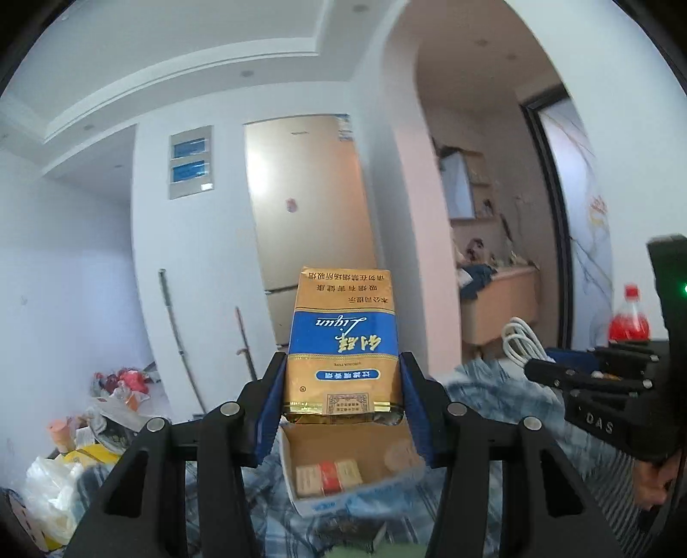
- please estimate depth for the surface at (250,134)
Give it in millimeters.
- Approximately 1041 mm.
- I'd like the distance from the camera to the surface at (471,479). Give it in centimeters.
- Approximately 4.6 cm.
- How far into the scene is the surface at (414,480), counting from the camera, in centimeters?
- Approximately 27.8 cm.
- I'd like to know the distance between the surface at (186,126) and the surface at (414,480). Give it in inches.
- Approximately 86.1 in.
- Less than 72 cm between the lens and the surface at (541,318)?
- No.
